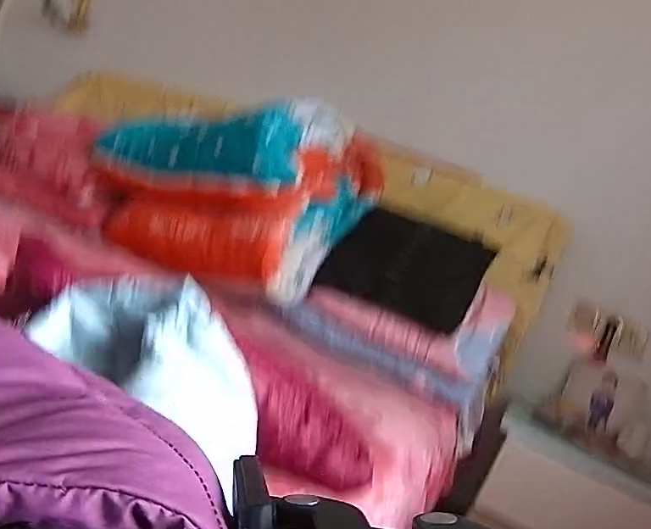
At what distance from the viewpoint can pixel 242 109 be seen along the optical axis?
212.2cm

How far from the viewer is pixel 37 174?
5.618 feet

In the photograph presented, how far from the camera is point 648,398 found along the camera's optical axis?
162.3 centimetres

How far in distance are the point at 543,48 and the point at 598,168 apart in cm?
40.0

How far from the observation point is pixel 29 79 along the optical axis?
2488 mm

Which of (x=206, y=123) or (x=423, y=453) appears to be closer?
(x=423, y=453)

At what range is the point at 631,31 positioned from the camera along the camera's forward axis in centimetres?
169.3

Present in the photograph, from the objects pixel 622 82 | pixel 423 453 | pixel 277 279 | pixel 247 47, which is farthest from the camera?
pixel 247 47

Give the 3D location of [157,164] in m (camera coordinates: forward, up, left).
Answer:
(1.502, 0.251, 0.406)

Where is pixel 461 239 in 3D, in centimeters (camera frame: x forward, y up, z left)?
(159.3, 6.7, -34.8)

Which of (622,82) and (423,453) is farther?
(622,82)

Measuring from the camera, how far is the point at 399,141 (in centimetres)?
193.4

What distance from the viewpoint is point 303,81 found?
205.4 cm

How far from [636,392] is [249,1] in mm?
1807

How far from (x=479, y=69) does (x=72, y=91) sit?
5.023 feet

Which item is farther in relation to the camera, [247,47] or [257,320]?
[247,47]

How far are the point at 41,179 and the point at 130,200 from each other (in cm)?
32.0

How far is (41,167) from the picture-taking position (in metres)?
1.71

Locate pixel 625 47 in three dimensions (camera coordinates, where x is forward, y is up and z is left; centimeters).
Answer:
(170.1, 67.1, -92.7)

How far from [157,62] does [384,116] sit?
0.92 m

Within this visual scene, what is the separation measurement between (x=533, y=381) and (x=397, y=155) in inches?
30.24

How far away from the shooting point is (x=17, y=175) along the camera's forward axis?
174.8 cm

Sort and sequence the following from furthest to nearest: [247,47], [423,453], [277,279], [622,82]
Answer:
[247,47] > [622,82] > [277,279] > [423,453]
